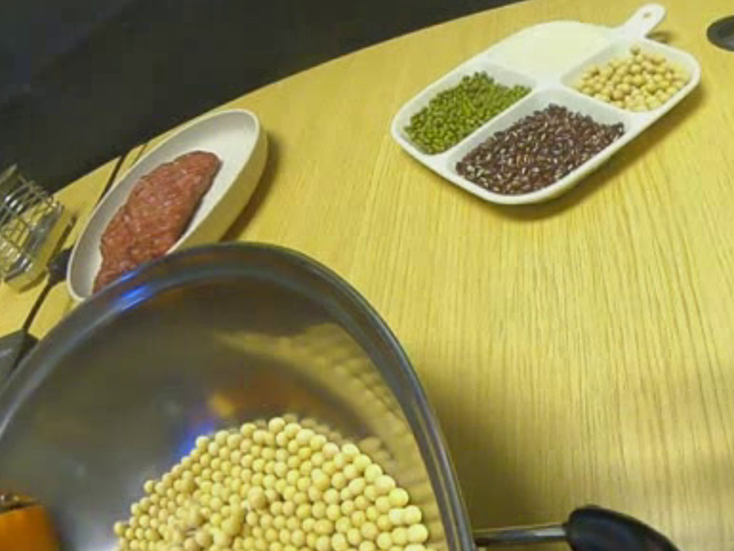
- Guess how far the surface at column 302, row 363 is from the lens.
- 211 mm.
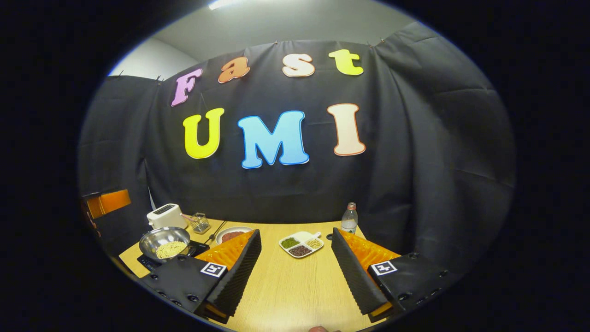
- Guess how far the divided tray @ column 300, row 244 is from the lens.
- 542 mm.
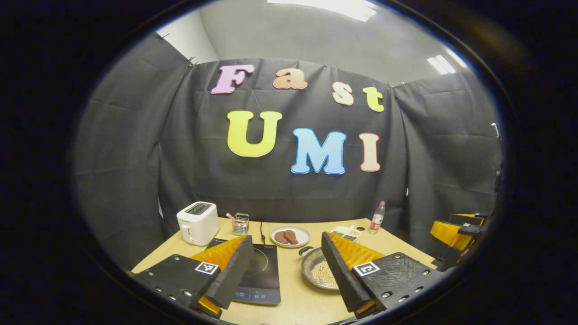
- Guess how far the pot @ column 315, row 271 is from the lens.
- 403 mm.
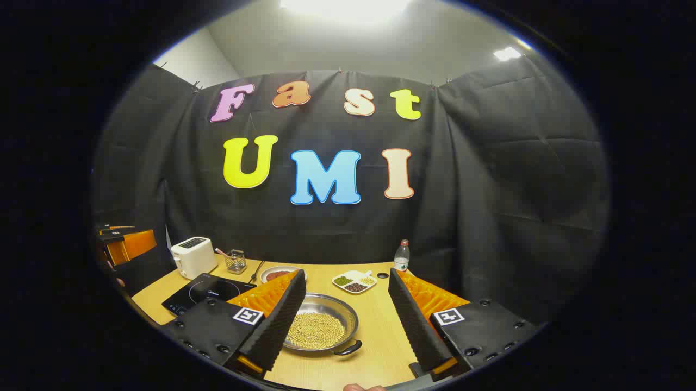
- Guess how far the pot @ column 321, row 326 is from the lens.
- 385 mm.
